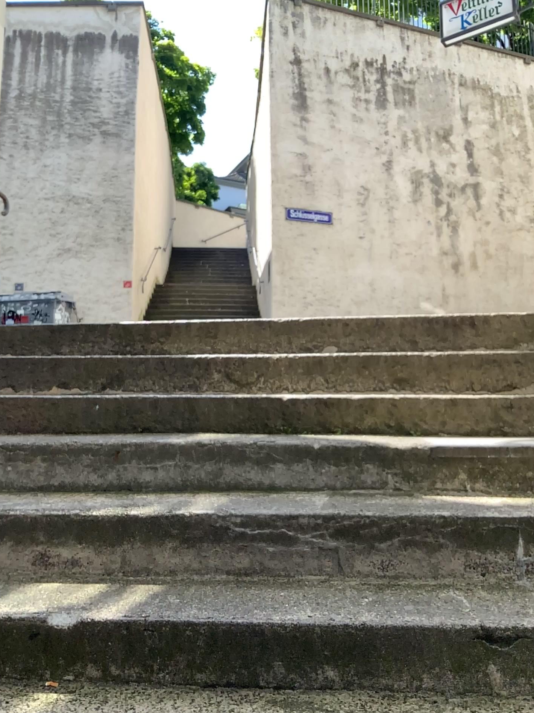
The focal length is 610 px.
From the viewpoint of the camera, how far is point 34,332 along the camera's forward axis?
2.87m

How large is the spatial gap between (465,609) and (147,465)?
3.46 ft

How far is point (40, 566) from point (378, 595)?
2.95 ft

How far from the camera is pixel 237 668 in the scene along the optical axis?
1.33 meters

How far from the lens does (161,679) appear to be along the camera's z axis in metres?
1.34

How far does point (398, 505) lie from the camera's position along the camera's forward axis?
1.68 m

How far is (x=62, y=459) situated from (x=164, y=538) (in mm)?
548

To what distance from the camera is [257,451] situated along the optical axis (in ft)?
6.46

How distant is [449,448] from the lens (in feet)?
6.28

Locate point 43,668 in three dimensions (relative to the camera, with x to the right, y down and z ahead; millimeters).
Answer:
(-500, 695, 1358)

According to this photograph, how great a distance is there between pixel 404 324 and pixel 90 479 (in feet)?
4.93

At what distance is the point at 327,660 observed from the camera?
4.33 ft

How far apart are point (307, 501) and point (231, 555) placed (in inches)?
10.6

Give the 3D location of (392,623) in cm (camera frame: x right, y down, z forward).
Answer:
(27, 58, 132)

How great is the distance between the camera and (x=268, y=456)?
1.96m

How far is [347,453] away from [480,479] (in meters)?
0.41

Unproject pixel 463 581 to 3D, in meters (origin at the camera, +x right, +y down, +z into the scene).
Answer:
(0.49, 0.57, 1.53)

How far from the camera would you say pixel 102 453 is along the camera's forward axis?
78.8 inches
